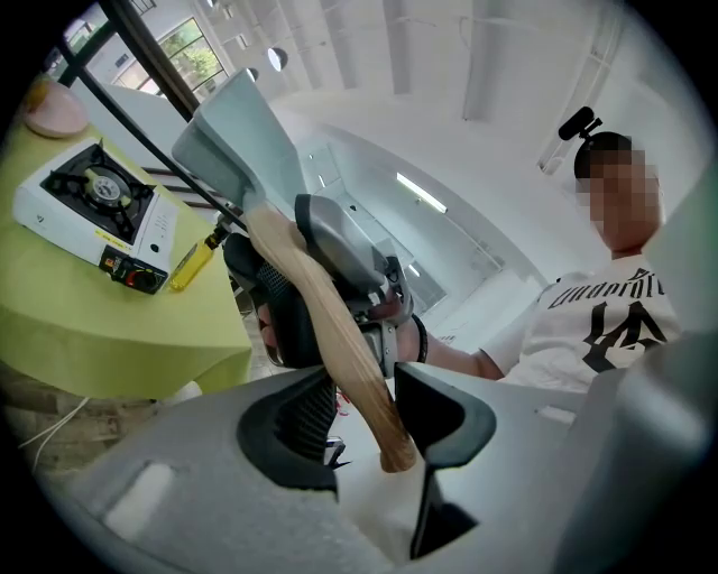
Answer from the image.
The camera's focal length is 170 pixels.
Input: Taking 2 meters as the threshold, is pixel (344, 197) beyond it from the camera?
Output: Yes
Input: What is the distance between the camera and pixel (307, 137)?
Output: About 2.45 meters
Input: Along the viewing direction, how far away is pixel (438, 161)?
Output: About 1.31 meters
